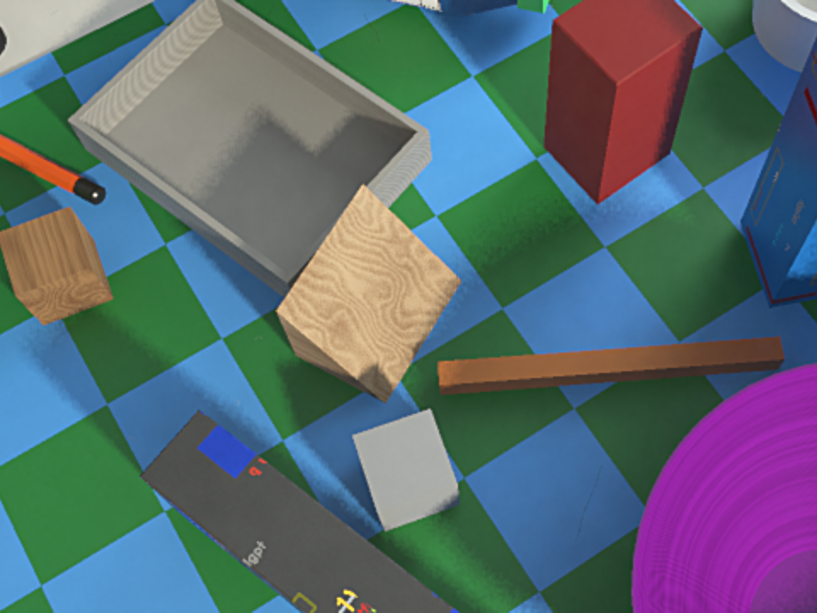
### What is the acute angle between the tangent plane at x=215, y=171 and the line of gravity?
Around 90°.

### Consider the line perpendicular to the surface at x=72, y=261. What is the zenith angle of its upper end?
Around 0°.

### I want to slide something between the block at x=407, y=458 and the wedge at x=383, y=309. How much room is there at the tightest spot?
Around 2.1cm.

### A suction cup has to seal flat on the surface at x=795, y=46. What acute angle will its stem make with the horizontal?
Around 7°.

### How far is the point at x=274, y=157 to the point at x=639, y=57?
Around 19.3cm.

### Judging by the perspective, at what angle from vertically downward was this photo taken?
Around 24°.

